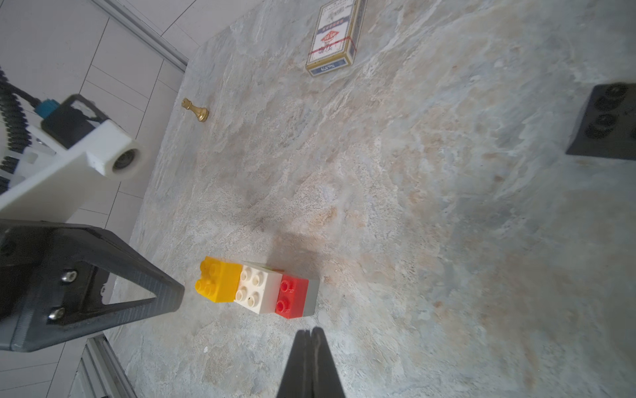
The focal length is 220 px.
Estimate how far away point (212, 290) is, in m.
0.201
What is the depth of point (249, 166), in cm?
34.2
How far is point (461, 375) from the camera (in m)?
0.145
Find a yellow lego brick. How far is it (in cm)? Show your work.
Location: (217, 285)
Opposite edges: (201, 276), (237, 285)
Apparent size = sqrt((237 - 201)^2 + (285 - 276)^2) = 37 px
Real size ≈ 3.6 cm
Depth = focal length * real size / apparent size = 220 * 3.6 / 37 = 21.4 cm
